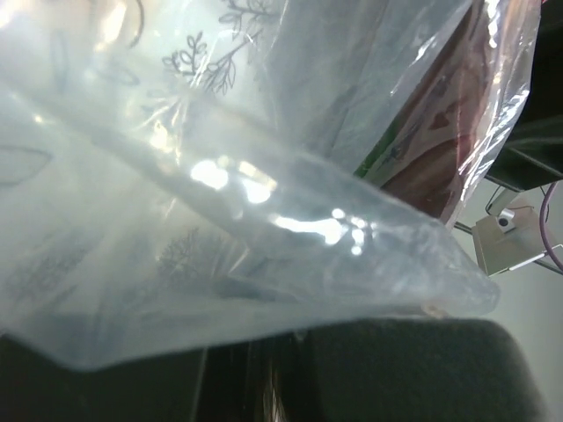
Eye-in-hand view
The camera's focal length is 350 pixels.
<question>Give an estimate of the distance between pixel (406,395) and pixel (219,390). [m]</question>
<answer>Roughly 0.023 m in a straight line.</answer>
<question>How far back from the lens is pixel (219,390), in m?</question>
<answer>0.042 m, roughly.</answer>
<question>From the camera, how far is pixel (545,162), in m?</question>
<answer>Close to 0.189 m.</answer>
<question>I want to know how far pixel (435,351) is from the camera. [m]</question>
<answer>0.031 m or so.</answer>
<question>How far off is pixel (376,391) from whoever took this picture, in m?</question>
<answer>0.028 m.</answer>
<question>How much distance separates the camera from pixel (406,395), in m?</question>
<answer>About 0.028 m.</answer>
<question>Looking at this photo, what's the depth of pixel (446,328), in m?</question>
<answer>Maybe 0.032 m.</answer>
